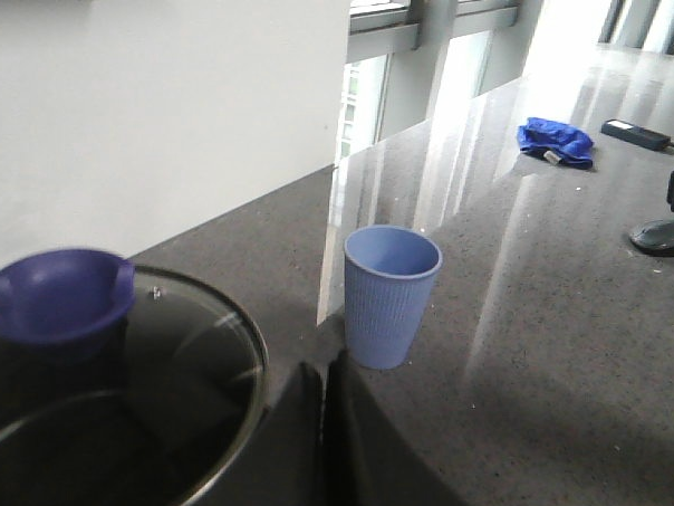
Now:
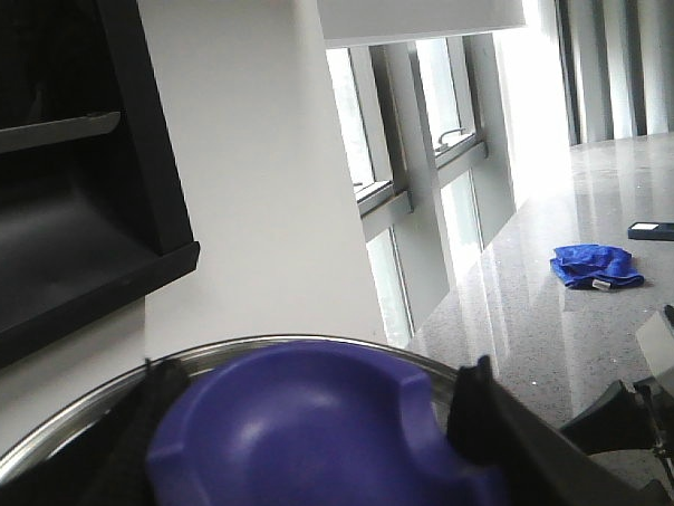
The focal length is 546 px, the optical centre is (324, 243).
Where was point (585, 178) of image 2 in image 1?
[597, 73]
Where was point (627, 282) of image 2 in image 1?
[577, 162]
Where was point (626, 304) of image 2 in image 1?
[565, 179]
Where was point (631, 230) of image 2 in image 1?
[606, 124]
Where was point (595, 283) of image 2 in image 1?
[547, 153]
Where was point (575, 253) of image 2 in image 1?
[545, 125]
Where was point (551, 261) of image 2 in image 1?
[520, 127]
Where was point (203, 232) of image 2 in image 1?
out of view
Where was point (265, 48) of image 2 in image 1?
out of view
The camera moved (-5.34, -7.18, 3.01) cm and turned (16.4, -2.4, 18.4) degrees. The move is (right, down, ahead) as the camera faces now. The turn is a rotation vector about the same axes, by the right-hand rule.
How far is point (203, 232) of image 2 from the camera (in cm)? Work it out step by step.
Same point in image 1: out of view, so can't triangulate
Estimated depth ≈ 52.3 cm
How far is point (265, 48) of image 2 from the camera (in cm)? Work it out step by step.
Same point in image 1: out of view, so can't triangulate
Estimated depth ≈ 60.7 cm
